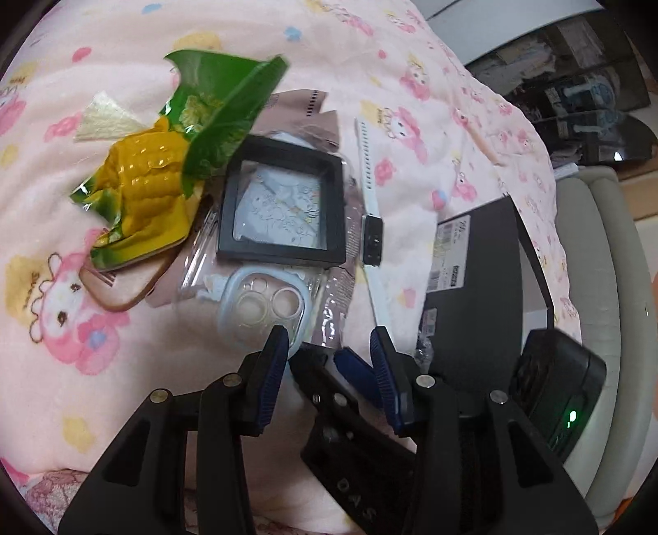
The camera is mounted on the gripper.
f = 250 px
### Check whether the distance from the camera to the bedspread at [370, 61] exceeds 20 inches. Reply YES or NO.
NO

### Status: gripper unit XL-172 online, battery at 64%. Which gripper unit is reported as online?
XL-172

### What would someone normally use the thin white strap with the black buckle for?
Fastening or holding something in place

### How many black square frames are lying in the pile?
There is one black square frame.

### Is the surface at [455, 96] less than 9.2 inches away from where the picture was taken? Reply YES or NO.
NO

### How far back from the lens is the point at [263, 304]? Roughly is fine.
5 inches

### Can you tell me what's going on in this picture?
A robot's black gripper jaws reach over a pink cartoon-print cloth holding a pile of small items, including a yellow and green packet, a black square frame and a white strap, with a dark box beside them.

